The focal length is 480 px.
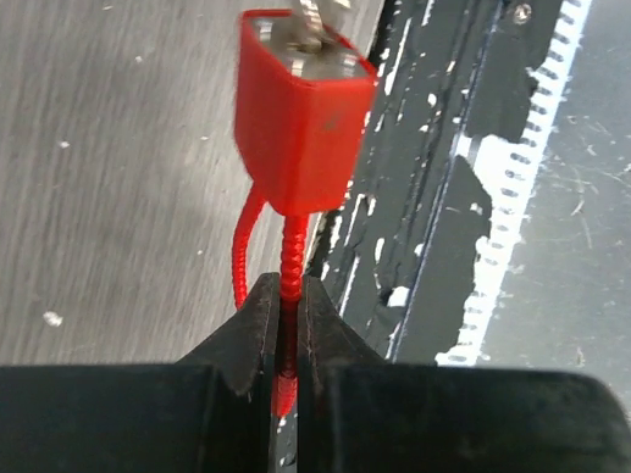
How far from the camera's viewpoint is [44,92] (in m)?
0.193

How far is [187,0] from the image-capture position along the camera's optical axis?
0.683 ft

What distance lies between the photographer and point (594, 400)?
0.113ft

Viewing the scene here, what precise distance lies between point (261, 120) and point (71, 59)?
0.148m

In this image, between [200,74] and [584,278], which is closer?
[200,74]

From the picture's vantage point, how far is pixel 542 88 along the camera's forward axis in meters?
0.294

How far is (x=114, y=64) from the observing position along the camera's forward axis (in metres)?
0.202

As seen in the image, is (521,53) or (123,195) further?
(521,53)

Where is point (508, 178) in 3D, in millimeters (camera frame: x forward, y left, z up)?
(297, -118, 36)

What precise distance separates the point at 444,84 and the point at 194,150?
0.144 m

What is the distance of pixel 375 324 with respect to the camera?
28.3 cm

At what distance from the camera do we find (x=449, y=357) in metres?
0.308

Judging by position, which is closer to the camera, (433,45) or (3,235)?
(3,235)

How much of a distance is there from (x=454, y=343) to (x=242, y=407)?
284 mm

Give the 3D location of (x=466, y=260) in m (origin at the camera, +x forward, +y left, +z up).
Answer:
(0.298, -0.092, -0.015)

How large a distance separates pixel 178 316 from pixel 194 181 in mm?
68

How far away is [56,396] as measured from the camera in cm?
3.2

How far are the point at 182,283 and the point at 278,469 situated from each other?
13.0cm

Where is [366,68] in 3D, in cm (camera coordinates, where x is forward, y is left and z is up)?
(8.5, -0.9, 3.0)

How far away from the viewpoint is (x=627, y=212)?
0.347m

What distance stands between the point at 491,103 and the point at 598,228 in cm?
13.1

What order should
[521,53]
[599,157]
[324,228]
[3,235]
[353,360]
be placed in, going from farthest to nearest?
[599,157] → [521,53] → [324,228] → [3,235] → [353,360]

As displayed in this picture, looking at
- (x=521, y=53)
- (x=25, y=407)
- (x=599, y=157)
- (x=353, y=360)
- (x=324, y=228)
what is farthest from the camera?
(x=599, y=157)
